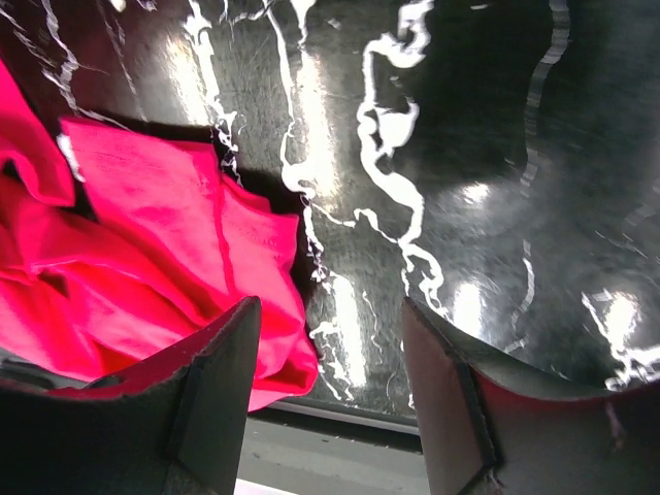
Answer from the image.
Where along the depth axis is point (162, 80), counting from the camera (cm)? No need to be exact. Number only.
18
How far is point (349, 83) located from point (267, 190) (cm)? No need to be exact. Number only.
7
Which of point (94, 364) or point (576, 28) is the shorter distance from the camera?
point (576, 28)
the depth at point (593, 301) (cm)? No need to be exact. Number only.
18
